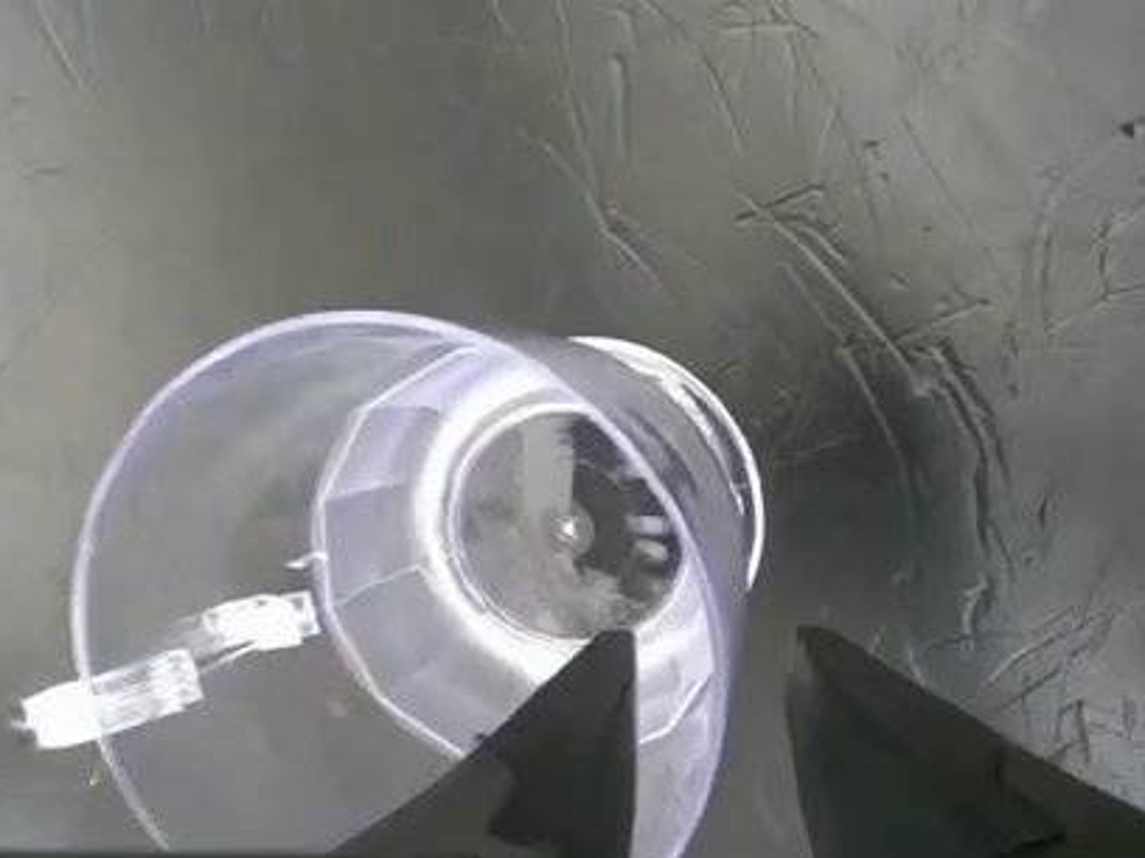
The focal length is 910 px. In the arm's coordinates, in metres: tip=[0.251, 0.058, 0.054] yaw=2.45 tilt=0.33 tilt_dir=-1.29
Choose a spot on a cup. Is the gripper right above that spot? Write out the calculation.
Cup: pixel (422, 562)
Going straight down, the gripper lands at: (768, 556)
Offset right in the image: about -0.064 m
Offset up in the image: about -0.002 m
Image right, in the arm's axes = (cos(yaw), sin(yaw)) = (cos(2.45), sin(2.45)) = (-0.770, 0.638)
Image up, in the arm's axes = (-sin(yaw), cos(yaw)) = (-0.638, -0.770)
Move = offset right * image right + offset up * image up = -0.064 * (-0.770, 0.638) + (-0.002) * (-0.638, -0.770) = (0.051, -0.039) m
Target = tip + move = (0.251, 0.058) + (0.051, -0.039) = (0.302, 0.019) m
Distance to move = sqrt(0.051^2 + (-0.039)^2) = 0.064 m
Lined up (within 0.02 m)? 0.064 >= 0.02, so no
